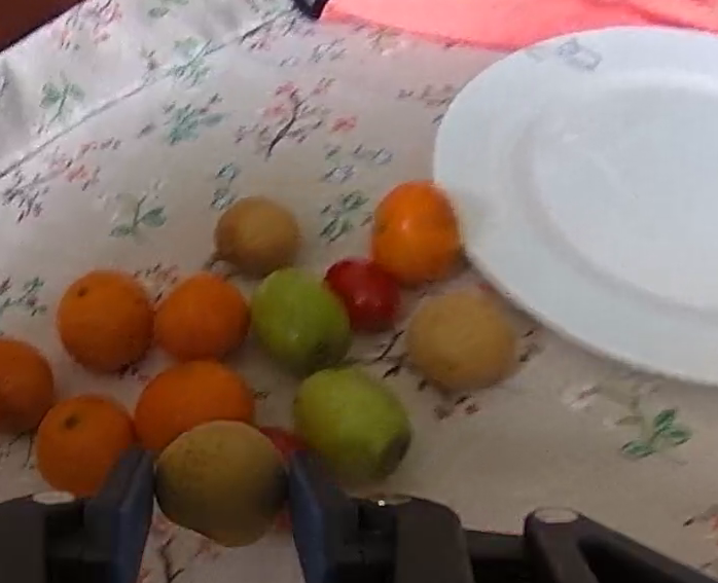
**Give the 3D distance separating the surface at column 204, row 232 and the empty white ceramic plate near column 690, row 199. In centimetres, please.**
18.4 cm

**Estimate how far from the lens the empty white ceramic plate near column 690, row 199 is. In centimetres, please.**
26.6 cm

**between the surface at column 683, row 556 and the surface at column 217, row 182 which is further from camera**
the surface at column 217, row 182

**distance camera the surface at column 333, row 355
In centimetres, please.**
22.4 cm

